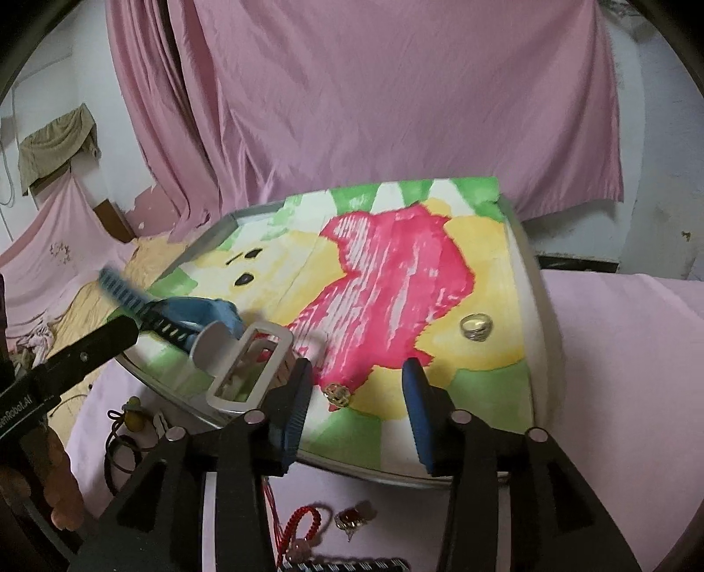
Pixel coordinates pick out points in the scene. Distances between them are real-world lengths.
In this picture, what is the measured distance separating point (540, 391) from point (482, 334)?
0.181ft

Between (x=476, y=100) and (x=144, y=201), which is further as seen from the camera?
(x=144, y=201)

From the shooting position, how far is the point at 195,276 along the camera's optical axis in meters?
0.284

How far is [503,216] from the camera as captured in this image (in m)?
0.212

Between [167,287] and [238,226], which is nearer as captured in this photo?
[167,287]

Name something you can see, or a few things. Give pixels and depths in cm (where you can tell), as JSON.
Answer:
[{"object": "small gold ornament", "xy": [336, 394], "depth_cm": 14.0}, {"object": "red braided cord", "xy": [298, 524]}, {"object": "watch", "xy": [198, 309]}, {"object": "red-stone ring", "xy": [350, 518]}, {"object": "silver ring", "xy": [475, 327]}]

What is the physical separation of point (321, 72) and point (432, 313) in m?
0.869

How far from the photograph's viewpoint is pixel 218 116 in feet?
2.458

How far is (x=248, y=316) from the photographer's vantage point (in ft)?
0.701

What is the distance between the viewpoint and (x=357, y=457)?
4.53 inches

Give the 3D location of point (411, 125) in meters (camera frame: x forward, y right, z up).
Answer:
(0.702, 0.177, 0.529)

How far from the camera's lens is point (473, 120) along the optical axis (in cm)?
63.8

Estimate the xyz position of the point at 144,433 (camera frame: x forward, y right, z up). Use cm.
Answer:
(14.4, -16.4, -10.7)

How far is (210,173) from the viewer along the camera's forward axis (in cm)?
113.6

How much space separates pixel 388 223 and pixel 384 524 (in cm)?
24.0

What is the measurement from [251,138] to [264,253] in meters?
0.731

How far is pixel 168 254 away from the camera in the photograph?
1.290 m

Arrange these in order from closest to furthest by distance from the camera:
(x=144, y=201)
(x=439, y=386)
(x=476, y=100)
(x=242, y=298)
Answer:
(x=439, y=386) → (x=242, y=298) → (x=476, y=100) → (x=144, y=201)
